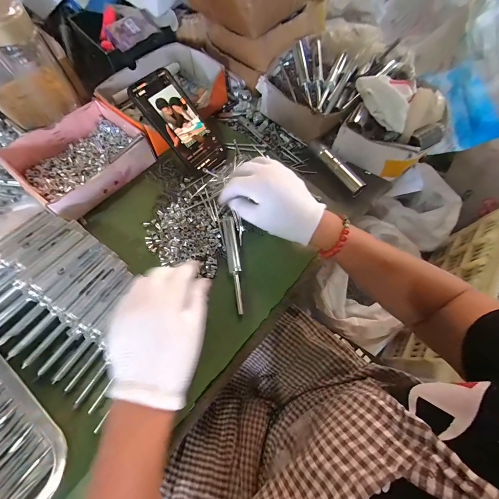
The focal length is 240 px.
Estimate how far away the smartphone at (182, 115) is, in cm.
39.7
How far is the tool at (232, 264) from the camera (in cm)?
35.3
